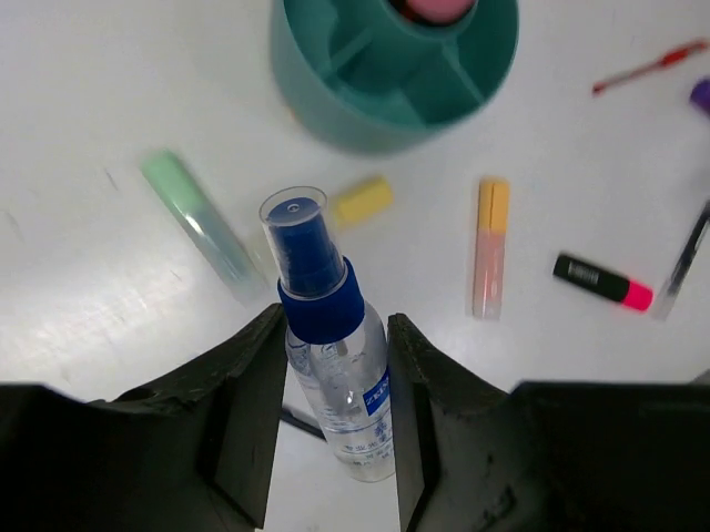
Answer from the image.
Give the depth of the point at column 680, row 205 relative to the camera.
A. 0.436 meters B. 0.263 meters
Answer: A
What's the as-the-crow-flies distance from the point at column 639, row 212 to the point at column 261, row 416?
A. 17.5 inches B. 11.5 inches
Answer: A
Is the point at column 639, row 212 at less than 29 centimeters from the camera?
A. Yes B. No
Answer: B
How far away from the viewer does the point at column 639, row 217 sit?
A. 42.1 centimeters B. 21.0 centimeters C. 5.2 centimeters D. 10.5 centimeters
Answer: A
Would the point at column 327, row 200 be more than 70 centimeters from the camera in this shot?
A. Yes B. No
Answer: B
